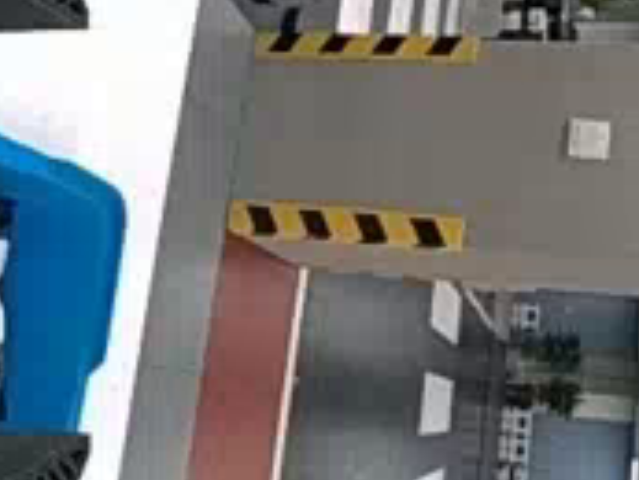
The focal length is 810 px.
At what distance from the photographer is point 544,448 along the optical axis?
12.198 metres

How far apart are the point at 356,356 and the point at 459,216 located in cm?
238.7

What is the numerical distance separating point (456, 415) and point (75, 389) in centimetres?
880.2

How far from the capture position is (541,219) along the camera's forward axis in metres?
2.427

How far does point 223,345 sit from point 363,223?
759mm

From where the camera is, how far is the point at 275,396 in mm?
3535

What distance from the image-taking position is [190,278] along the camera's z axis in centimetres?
251.2

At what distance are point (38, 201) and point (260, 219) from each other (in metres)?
2.210

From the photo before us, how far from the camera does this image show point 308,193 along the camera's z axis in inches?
104.83

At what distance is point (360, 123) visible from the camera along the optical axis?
2670 mm

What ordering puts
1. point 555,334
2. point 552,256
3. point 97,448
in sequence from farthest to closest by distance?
1. point 555,334
2. point 552,256
3. point 97,448

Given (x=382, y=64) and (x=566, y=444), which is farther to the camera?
(x=566, y=444)

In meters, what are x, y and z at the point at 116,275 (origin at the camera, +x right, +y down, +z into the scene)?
(-0.137, 0.024, 0.554)

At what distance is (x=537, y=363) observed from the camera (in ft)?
37.689

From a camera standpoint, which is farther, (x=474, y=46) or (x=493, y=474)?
(x=493, y=474)

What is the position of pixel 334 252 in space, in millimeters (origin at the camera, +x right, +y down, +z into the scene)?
(58, 46, 2923)

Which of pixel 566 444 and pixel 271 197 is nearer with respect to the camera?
pixel 271 197

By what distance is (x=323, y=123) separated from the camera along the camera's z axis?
8.883 feet

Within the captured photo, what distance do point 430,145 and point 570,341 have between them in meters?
9.318

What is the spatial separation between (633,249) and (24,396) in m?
2.123

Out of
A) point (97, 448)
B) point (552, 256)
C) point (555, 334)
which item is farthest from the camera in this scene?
point (555, 334)

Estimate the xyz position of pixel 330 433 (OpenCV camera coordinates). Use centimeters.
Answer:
(6.5, 103.0, 428.7)

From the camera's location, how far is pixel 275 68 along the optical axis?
2.811 metres
